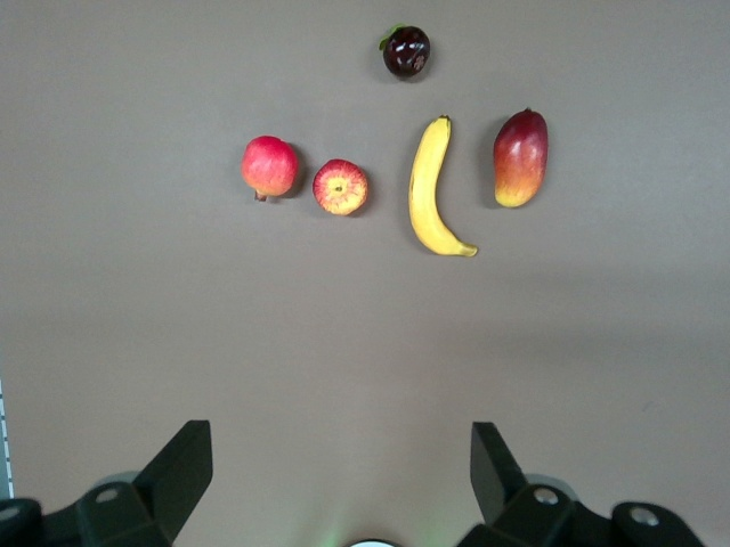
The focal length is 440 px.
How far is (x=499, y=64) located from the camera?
1.931 ft

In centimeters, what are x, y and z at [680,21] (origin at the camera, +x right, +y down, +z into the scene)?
(39.6, -32.7, 55.8)

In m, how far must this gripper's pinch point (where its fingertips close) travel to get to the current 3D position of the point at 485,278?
0.506

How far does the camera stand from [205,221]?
2.185 feet

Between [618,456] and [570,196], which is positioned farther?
[618,456]

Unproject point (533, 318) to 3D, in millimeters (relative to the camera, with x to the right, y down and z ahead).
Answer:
(237, 58, 634)

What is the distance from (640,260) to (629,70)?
9.93 inches

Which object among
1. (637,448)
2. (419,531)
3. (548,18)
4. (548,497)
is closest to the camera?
(548,497)

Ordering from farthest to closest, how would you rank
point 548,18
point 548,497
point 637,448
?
point 637,448 > point 548,18 > point 548,497

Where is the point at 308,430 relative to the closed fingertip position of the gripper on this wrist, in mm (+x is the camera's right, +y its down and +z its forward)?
(-85, 179, 536)

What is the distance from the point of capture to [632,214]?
0.598 m

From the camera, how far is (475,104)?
600mm

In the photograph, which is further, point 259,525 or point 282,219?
point 259,525

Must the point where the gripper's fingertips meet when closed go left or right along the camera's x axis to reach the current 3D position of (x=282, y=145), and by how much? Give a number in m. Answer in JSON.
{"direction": "left", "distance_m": 0.104}

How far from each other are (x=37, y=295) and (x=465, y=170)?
708 mm

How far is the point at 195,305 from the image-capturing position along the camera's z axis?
689 millimetres

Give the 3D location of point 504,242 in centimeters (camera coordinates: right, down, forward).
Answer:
(19.2, -5.1, 62.3)

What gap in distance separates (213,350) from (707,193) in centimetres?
74.1

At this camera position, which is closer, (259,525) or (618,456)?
(618,456)

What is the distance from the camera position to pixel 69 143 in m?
0.671

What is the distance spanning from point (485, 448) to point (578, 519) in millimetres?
34

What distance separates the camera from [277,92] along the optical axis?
0.626 meters

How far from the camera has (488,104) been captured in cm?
59.8

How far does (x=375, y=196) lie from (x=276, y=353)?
0.935ft

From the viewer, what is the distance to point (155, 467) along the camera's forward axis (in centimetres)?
11.8

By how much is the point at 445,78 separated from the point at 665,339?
477mm

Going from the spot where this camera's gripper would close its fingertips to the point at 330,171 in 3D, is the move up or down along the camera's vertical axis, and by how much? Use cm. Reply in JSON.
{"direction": "up", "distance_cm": 20.1}
